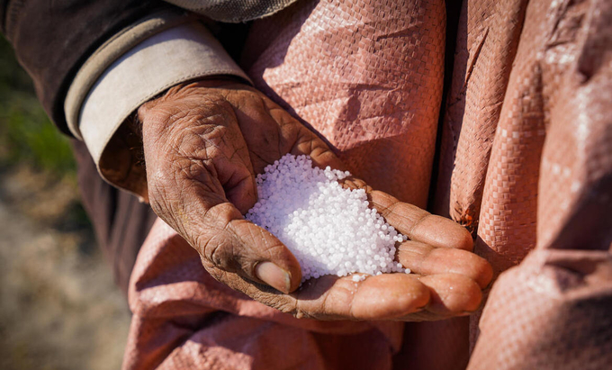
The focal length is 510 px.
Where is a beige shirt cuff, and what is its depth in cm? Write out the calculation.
Position in the image: (139, 89)
Endpoints: (88, 148), (205, 28)
Size in the image = √((205 - 88)² + (148 - 28)²) = 168 px
True size ≈ 8.2 cm
Depth = focal length × true size / size in the image = 510 × 8.2 / 168 = 24.9 cm
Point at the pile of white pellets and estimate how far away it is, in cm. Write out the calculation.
Position in the image: (323, 221)
Endpoints: (258, 175), (408, 271)
Size in the image = √((408 - 258)² + (271 - 175)²) = 178 px
True size ≈ 7.4 cm
Depth = focal length × true size / size in the image = 510 × 7.4 / 178 = 21.2 cm
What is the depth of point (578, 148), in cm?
15.3
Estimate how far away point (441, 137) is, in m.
0.24
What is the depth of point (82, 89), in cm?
25.5
